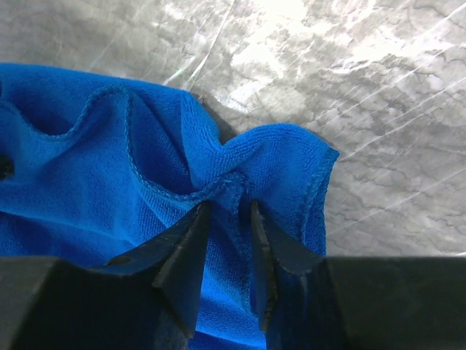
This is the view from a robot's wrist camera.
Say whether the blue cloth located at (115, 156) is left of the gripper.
Yep.

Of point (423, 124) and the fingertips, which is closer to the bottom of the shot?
The fingertips.

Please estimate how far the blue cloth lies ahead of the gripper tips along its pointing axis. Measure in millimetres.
33 millimetres.

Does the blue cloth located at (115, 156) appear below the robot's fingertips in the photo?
Nope.

